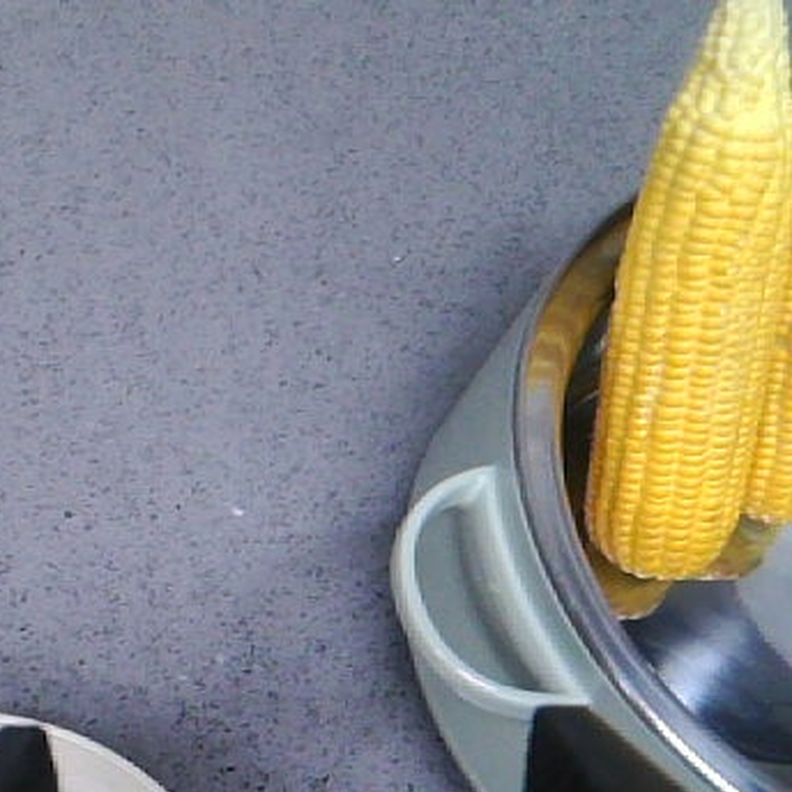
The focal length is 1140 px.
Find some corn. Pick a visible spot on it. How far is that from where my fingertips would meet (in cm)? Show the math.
Where the fingertips would meet: pixel (290, 791), depth: about 12.0 cm
Corn: pixel (701, 275), depth: about 31.2 cm
Ahead = object depth - fingertip depth = 31.2 - 12.0 = 19.2 cm
Right of the fingertips: about 11.2 cm
Down from the fingertips: about -9.4 cm
Distance = sqrt(ahead^2 + right^2 + down^2) = sqrt(19.2^2 + 11.2^2 + (-9.4)^2) = 24.1 cm
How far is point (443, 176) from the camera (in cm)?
53.0
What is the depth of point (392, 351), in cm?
48.0
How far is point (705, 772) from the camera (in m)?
0.275
